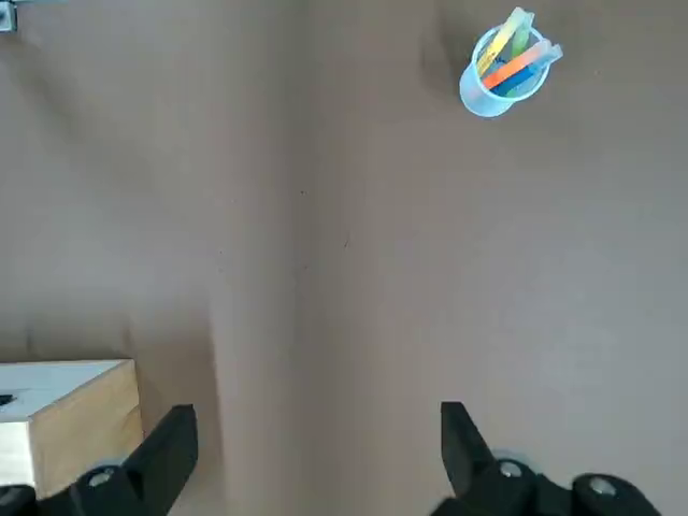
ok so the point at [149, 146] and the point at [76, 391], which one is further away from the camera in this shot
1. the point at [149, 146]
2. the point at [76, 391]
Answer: 1
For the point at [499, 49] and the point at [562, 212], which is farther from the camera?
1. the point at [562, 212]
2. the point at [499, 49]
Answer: 1
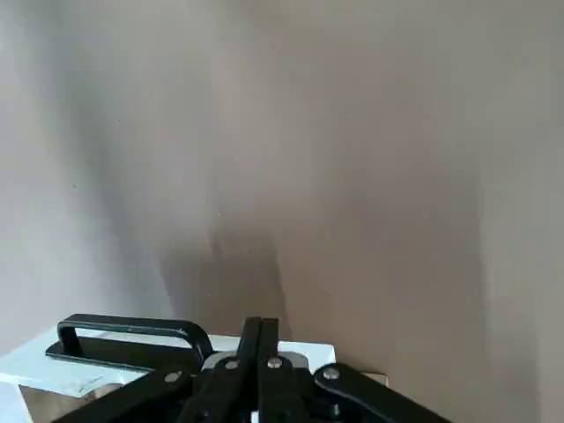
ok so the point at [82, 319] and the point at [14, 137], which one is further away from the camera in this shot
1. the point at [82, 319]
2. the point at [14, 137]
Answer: 2
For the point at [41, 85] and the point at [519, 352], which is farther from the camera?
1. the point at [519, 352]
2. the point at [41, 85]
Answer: 2
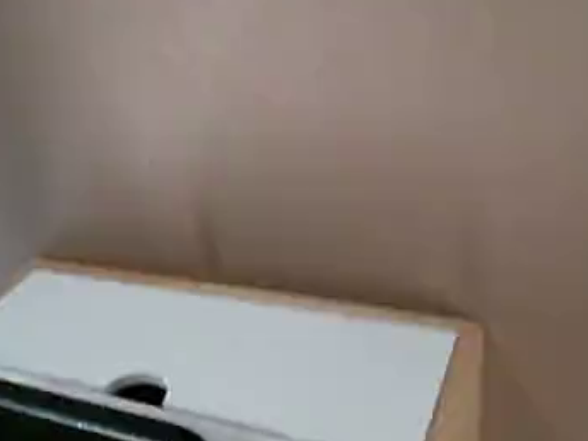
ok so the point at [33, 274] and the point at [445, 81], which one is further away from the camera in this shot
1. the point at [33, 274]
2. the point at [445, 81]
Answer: 1
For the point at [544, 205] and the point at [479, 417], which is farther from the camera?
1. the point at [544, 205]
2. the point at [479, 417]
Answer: 2
